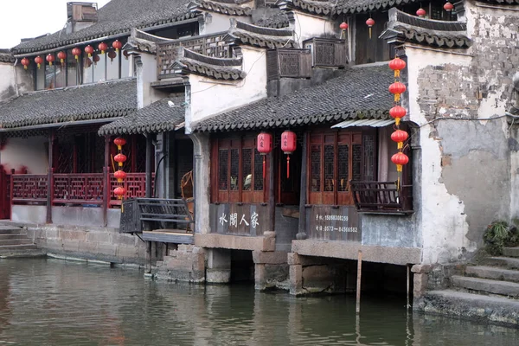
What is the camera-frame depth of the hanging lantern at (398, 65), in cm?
1751.6
